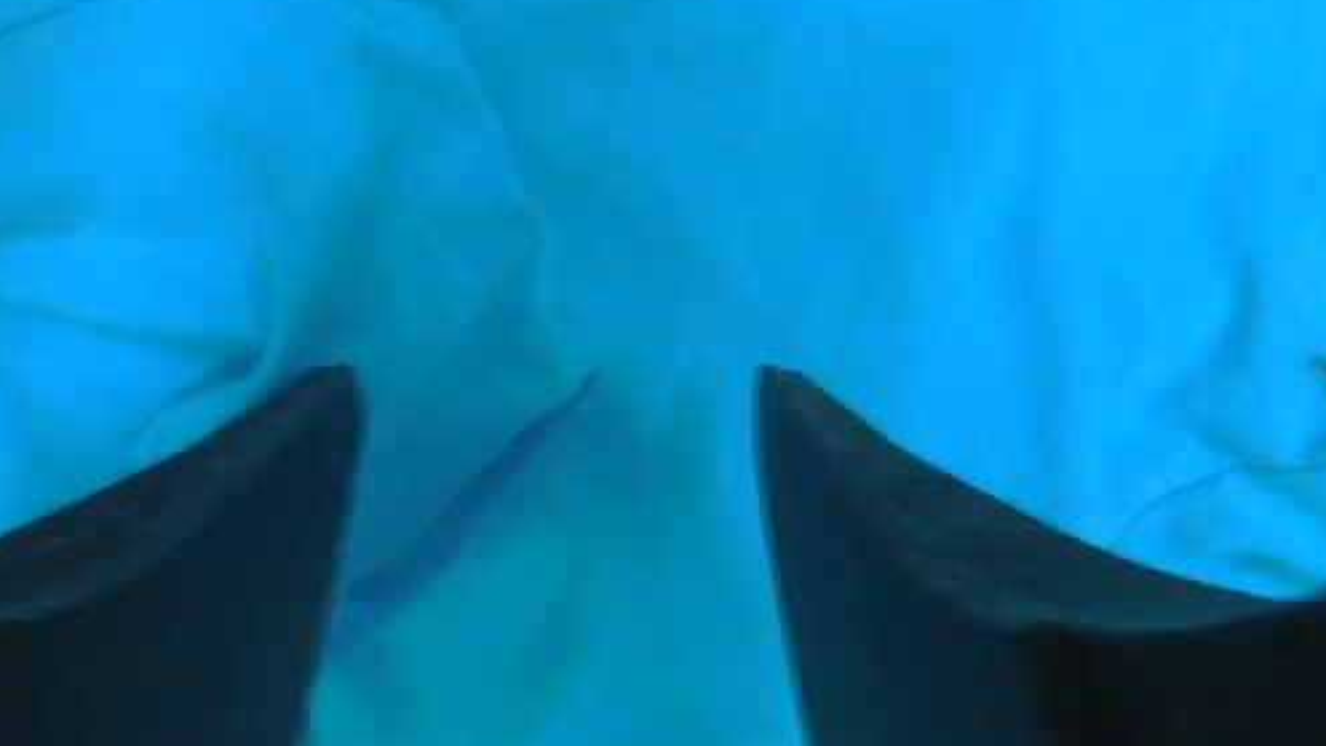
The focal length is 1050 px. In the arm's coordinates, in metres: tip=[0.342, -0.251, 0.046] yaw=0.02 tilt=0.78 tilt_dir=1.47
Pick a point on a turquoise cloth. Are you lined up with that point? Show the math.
Turquoise cloth: pixel (530, 20)
Going straight down, the gripper lands at: (542, 354)
Error right in the image ≈ -0.001 m
Error up in the image ≈ 0.054 m
Image right, in the arm's axes = (cos(yaw), sin(yaw)) = (cos(0.02), sin(0.02)) = (1.000, 0.020)
Image up, in the arm's axes = (-sin(yaw), cos(yaw)) = (-0.020, 1.000)
Move = error right × image right + error up × image up = -0.001 × (1.000, 0.020) + 0.054 × (-0.020, 1.000) = (-0.002, 0.054) m
Target = tip + move = (0.342, -0.251) + (-0.002, 0.054) = (0.340, -0.197) m
Distance to move = √((-0.002)² + 0.054²) = 0.054 m
Lined up (within 0.02 m)? 0.054 ≥ 0.02, so no
